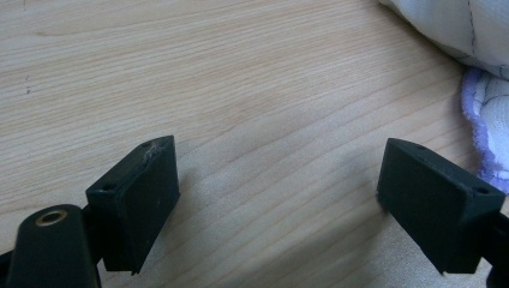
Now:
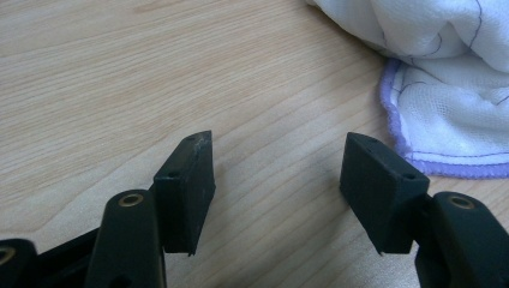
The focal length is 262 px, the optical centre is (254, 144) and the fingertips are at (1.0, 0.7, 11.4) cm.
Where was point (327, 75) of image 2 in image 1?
[401, 79]
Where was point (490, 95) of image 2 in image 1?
out of view
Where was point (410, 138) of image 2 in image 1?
[498, 155]
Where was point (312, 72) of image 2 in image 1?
[385, 75]
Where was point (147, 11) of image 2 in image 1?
out of view
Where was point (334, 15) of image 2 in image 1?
[413, 16]
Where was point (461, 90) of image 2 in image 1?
out of view
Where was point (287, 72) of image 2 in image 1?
[358, 73]
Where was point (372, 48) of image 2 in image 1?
[450, 55]
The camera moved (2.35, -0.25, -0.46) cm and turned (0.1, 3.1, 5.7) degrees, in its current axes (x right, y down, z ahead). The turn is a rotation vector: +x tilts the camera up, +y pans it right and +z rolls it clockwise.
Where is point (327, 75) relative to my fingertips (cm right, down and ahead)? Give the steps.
In image 1: (401, 79)
Lens distortion: small
Without the rotation = (401, 79) rotated by (-0.1, -3.1, -5.7) degrees = (376, 68)
Shift in x = 376 - 327 = 49 px
Pixels from centre = 376 - 254 = 122 px
Depth = (focal length × move right - pixels from centre × move ahead) / shift = (262 × 2.35 - 122 × (-0.46)) / 49 = (615.7 - (-56.12)) / 49 = 671.82 / 49 = 13.7 cm
Right of the camera = (x - centre x) × depth / focal length = (327 - 254) × 13.7 / 262 = 3.8 cm
Down from the camera = (y - centre y) × depth / focal length = (75 - 144) × 13.7 / 262 = -3.6 cm
From the fingertips = (right, down, depth) - fingertips = (3.8, -3.6, 13.7) - (1.0, 0.7, 11.4) = (2.8, -4.3, 2.3) cm
Between the fingers? no
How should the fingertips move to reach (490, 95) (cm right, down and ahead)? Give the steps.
In image 1: out of view, so can't triangulate
Depth by eye ≈ 12.0 cm
Right of the camera = (x - centre x) × depth / focal length = (490 - 254) × 12.0 / 262 = 10.8 cm
Down from the camera = (y - centre y) × depth / focal length = (95 - 144) × 12.0 / 262 = -2.2 cm
From the fingertips = (right, down, depth) - fingertips = (10.8, -2.2, 12.0) - (1.0, 0.7, 11.4) = (9.8, -2.9, 0.6) cm
Between the fingers? no
